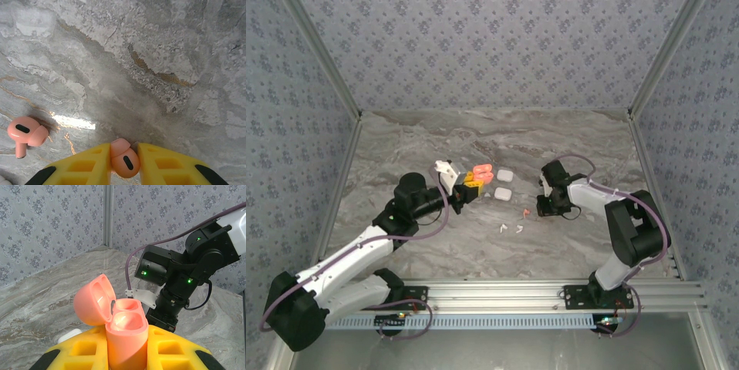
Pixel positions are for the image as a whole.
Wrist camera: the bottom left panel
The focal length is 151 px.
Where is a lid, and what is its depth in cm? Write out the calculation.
Position in the image: (92, 300)
Opposite edges: (84, 285), (107, 319)
Span in pixels = √((107 − 84)² + (319 − 285)²) = 41 px
True span ≈ 1.9 cm
Distance from the camera = focal length × true span / span in pixels = 151 × 1.9 / 41 = 7.0 cm
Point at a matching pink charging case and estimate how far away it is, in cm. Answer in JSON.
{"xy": [126, 324], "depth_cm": 8.5}
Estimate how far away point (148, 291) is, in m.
0.363
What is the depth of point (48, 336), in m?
0.371
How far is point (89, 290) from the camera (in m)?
0.067
